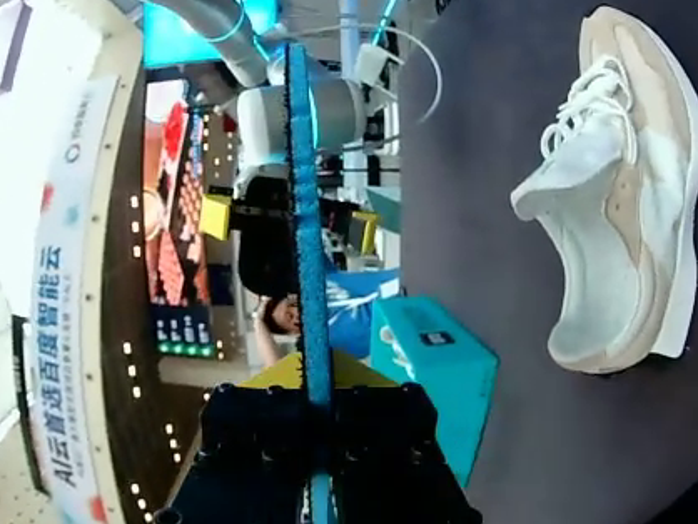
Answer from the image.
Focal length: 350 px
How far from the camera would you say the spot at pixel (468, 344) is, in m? 0.563 meters.
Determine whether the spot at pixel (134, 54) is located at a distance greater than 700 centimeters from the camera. No.
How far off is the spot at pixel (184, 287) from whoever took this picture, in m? 5.877 meters.
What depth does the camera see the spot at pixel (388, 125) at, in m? 3.057 meters.
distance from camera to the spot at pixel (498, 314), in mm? 512 millimeters.
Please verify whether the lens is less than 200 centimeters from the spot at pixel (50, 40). No.
